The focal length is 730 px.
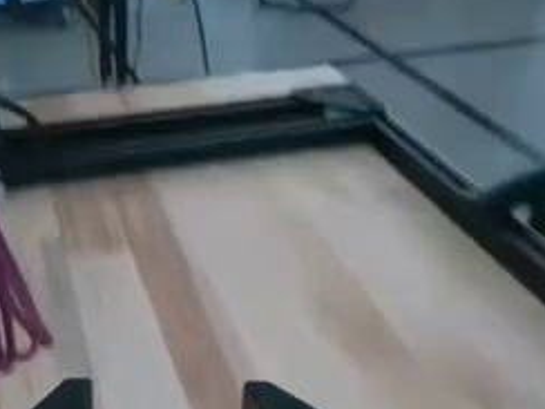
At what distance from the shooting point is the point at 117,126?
602 mm

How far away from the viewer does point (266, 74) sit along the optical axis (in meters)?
0.738

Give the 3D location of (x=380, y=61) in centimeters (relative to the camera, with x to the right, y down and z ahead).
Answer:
(43.1, -59.8, 335.4)

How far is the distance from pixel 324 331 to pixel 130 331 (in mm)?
110

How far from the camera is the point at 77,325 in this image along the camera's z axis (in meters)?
0.405

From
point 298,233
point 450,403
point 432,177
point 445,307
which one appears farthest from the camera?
point 432,177

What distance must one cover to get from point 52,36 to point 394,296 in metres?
3.161

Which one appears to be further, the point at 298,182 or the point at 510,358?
the point at 298,182

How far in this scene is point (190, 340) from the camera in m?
0.404

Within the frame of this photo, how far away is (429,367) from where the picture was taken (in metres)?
0.404

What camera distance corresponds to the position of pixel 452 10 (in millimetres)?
3911

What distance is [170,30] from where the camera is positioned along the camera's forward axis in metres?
3.662

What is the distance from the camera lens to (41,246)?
469 mm

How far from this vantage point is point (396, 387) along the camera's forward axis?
1.278ft

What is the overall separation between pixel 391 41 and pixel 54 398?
3544 millimetres

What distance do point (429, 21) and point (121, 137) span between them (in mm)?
3377

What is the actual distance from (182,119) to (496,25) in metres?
3.358

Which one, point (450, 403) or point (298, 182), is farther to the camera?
point (298, 182)

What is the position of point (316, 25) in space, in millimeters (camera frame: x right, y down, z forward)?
(182, -855, 3755)

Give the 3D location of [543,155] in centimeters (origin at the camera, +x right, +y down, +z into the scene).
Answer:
(87.3, -15.1, 271.5)

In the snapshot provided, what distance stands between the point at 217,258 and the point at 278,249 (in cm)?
4.1

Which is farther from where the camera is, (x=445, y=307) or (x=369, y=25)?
(x=369, y=25)

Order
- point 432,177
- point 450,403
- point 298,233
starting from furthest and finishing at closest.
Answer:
point 432,177 > point 298,233 > point 450,403
